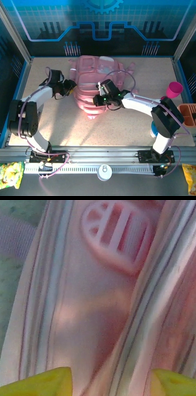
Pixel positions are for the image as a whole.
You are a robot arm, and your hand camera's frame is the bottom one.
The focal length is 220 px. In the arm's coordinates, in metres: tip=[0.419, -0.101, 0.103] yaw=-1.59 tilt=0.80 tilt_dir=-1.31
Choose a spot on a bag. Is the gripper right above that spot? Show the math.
Bag: pixel (114, 276)
Going straight down, the gripper lands at: (63, 349)
Gap right in the image ≈ 0.039 m
Gap up in the image ≈ 0.034 m
Image right, in the arm's axes = (cos(yaw), sin(yaw)) = (cos(-1.59), sin(-1.59)) = (-0.019, -1.000)
Image up, in the arm's axes = (-sin(yaw), cos(yaw)) = (1.000, -0.019)
Move = gap right × image right + gap up × image up = 0.039 × (-0.019, -1.000) + 0.034 × (1.000, -0.019) = (0.033, -0.040) m
Target = tip + move = (0.419, -0.101) + (0.033, -0.040) = (0.452, -0.141) m
Length of the move = √(0.033² + (-0.040)²) = 0.052 m
Lined up (within 0.02 m)? 0.052 ≥ 0.02, so no
